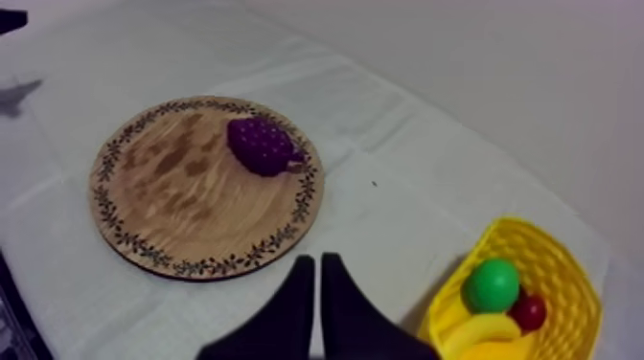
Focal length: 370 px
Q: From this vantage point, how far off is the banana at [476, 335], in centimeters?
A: 35.6 cm
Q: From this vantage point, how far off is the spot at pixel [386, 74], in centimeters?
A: 69.1 cm
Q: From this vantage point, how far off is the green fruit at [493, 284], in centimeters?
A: 37.9 cm
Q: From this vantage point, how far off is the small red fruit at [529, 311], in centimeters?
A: 37.9 cm
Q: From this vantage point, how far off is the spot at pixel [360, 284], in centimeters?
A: 40.1 cm
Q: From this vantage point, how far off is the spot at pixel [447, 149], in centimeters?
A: 59.1 cm
